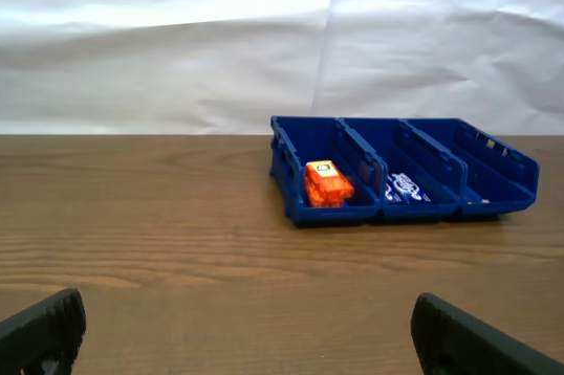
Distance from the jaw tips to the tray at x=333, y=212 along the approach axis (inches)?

~10.3 in.

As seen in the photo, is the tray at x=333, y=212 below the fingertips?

No.

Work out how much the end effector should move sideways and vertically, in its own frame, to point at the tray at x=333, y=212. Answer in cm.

Right: 8.6 cm and down: 11.9 cm.

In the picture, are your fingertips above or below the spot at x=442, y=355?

Above.

